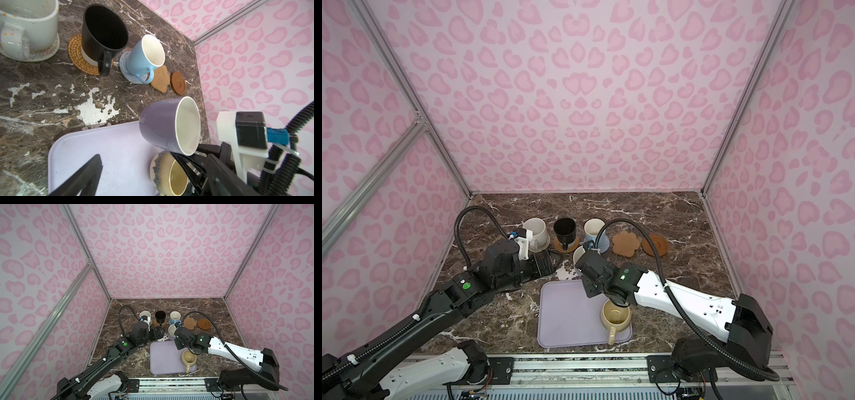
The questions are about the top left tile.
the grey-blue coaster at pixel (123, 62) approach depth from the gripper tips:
296 millimeters
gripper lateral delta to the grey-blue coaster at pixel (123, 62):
86 millimeters left
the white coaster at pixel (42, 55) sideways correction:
220 millimeters left
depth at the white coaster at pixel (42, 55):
222 millimeters
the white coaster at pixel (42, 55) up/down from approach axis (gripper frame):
61 millimeters up
